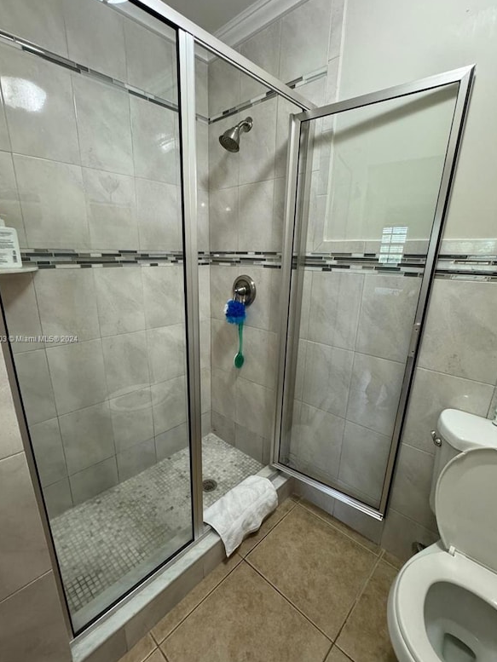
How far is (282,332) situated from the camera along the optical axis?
1605 millimetres

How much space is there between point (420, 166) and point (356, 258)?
0.38 meters

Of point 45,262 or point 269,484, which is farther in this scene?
point 269,484

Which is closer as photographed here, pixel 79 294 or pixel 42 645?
pixel 42 645

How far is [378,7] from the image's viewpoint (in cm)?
113

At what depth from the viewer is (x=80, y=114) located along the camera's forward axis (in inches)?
47.4

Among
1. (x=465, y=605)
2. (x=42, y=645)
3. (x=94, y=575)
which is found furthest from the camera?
(x=94, y=575)

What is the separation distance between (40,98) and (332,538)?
2.25m

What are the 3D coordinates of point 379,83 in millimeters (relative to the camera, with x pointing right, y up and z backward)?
(493, 934, -1169)

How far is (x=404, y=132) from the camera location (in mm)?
1146

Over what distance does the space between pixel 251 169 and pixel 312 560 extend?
1.93 m

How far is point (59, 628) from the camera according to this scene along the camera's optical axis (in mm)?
763

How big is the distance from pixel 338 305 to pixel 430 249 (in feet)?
1.37

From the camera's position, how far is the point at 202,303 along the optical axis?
1.89 m

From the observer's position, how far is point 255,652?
1021 mm

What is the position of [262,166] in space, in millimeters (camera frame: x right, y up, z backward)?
(70, 825, -1527)

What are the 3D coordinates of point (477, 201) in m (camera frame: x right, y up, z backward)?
(0.75, 0.42, -1.02)

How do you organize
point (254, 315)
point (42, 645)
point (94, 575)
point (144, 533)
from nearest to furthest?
point (42, 645) < point (94, 575) < point (144, 533) < point (254, 315)

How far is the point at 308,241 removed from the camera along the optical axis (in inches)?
57.2

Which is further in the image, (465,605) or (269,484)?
(269,484)

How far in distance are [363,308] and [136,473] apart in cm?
149

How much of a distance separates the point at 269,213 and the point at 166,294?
665 mm

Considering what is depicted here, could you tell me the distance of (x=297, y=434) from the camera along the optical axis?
5.58 feet
